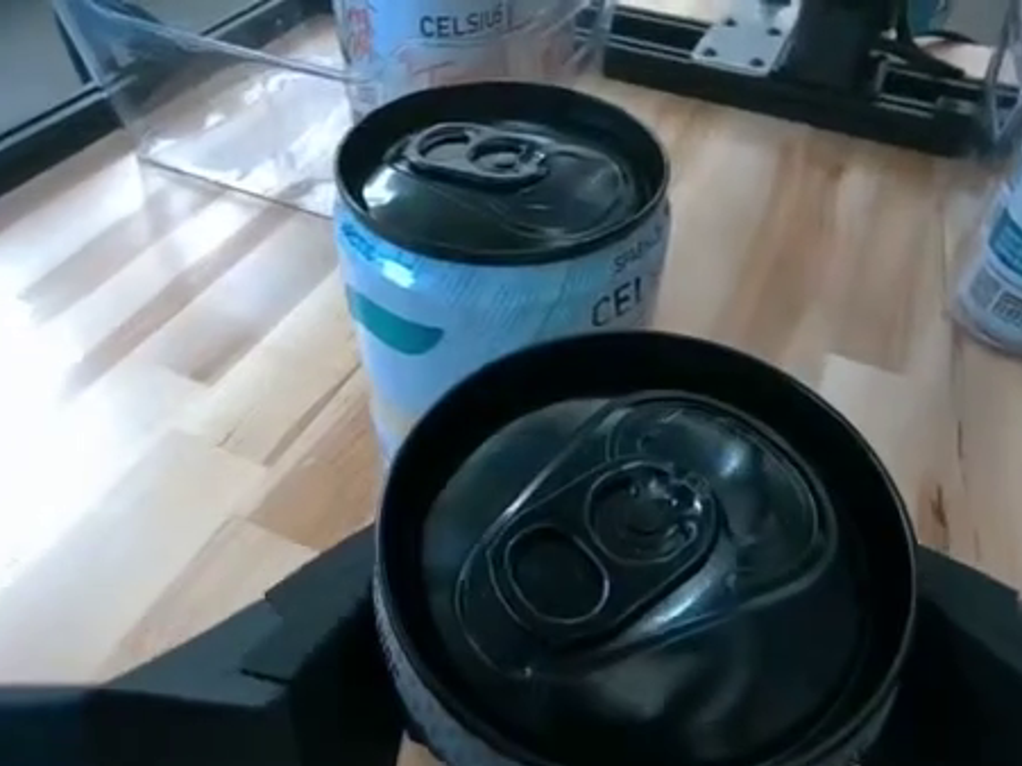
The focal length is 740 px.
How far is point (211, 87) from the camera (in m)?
0.355
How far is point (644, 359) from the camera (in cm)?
9.1
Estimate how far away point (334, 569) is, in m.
0.082
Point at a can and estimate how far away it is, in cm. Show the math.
Pixel: (501, 214)
Edges: (344, 286), (670, 215)
Size in pixels = √((670 - 344)² + (286 - 215)²) = 334 px
Physical size ≈ 5.3 cm
Distance = focal length × physical size / size in pixels = 740 × 5.3 / 334 = 11.7 cm
